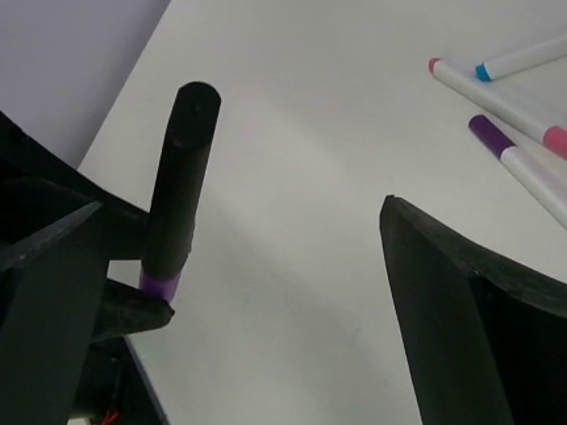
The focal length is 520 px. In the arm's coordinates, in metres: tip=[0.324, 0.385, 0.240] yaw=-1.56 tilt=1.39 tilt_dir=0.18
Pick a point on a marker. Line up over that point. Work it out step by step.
Marker: pixel (508, 107)
Going straight down, the gripper lands at: (505, 295)
Gap right in the picture ≈ 0.028 m
Gap up in the picture ≈ 0.104 m
Picture right, in the arm's axes = (cos(yaw), sin(yaw)) = (cos(-1.56), sin(-1.56)) = (0.011, -1.000)
Picture up, in the arm's axes = (-sin(yaw), cos(yaw)) = (1.000, 0.011)
Move = gap right · picture right + gap up · picture up = 0.028 · (0.011, -1.000) + 0.104 · (1.000, 0.011) = (0.104, -0.027) m
Goal = tip + move = (0.324, 0.385) + (0.104, -0.027) = (0.428, 0.358) m
Length of the move = √(0.104² + (-0.027)²) = 0.107 m
Lined up before moving (within 0.02 m)? 0.107 ≥ 0.02, so no
